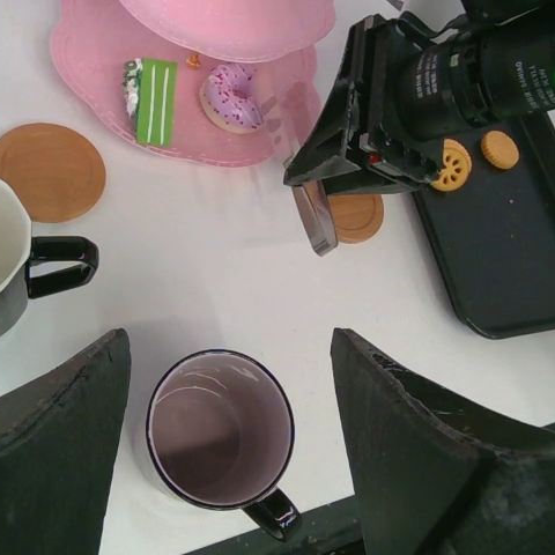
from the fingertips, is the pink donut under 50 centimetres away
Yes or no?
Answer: yes
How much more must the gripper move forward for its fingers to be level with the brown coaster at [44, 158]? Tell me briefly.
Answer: 24.7 centimetres.
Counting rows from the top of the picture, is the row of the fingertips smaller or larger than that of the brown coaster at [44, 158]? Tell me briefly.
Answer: The row number is larger for the fingertips.
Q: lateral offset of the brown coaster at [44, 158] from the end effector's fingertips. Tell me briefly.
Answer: Probably 15.2 centimetres to the left.
